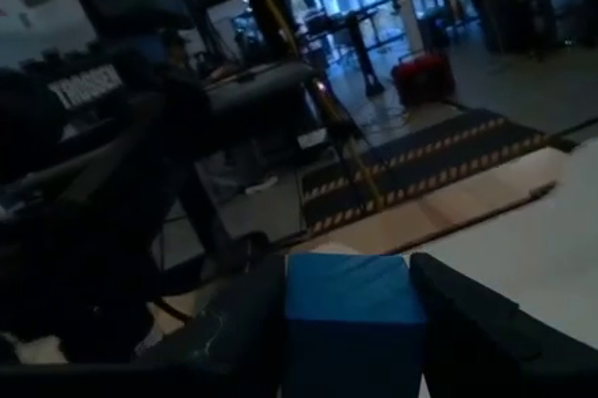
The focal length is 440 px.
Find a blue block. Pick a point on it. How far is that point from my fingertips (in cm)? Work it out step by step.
Where the fingertips would meet: pixel (351, 272), depth ≈ 10.9 cm
Blue block: pixel (355, 318), depth ≈ 8.4 cm
Ahead = object depth - fingertip depth = 8.4 - 10.9 = -2.5 cm
Right of the fingertips ≈ -0.1 cm
Down from the fingertips ≈ 0.5 cm
Total distance = √(ahead² + right² + down²) = √((-2.5)² + (-0.1)² + 0.5²) = 2.6 cm
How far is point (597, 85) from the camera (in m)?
2.576
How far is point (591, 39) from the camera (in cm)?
340.3
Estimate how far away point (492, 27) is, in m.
3.735
